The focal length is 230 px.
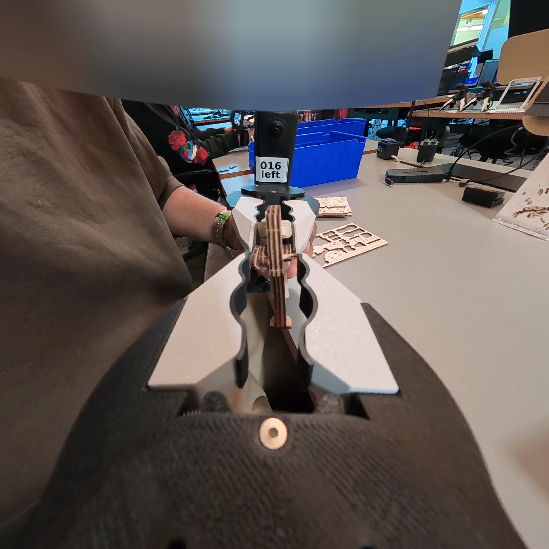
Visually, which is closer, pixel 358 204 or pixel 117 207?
pixel 117 207

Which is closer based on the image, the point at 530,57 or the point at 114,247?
the point at 114,247

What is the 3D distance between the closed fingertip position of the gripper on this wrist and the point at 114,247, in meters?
0.145

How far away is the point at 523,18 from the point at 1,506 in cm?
242.0

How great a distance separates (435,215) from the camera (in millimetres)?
447

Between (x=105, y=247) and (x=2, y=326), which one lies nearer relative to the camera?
(x=2, y=326)

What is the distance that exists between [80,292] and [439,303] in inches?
13.75

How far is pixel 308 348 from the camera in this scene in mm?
74

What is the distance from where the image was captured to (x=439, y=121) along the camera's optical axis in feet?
6.354

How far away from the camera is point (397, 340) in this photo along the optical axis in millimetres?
76

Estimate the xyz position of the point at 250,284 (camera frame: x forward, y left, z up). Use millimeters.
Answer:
(255, 26, -11)

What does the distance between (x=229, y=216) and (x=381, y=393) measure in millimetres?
311

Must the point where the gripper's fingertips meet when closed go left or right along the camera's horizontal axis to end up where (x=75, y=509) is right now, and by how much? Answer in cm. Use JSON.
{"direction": "left", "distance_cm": 3.5}

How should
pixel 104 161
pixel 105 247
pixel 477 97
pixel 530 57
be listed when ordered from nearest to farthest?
pixel 105 247, pixel 104 161, pixel 530 57, pixel 477 97

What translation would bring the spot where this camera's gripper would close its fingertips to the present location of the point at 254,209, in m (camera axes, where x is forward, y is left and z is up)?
(0.049, 0.017, 0.042)

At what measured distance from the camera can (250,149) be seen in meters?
0.731

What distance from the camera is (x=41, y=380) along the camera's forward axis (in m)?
0.128

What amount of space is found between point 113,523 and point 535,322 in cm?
36.1

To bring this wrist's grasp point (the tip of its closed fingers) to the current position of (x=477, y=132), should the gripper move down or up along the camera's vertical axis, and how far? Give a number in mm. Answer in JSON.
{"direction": "up", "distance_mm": 1056}

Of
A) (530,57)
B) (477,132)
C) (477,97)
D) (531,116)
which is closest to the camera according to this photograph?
(531,116)

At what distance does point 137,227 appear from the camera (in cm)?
23.8

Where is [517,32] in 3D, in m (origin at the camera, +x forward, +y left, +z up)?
(1.316, -1.391, 1.385)

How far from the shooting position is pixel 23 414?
0.118 meters

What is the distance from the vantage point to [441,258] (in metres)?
0.340

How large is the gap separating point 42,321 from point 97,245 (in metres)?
0.068

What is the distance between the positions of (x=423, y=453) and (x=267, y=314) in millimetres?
336

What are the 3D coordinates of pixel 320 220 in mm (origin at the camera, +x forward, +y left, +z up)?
(479, -96, 113)
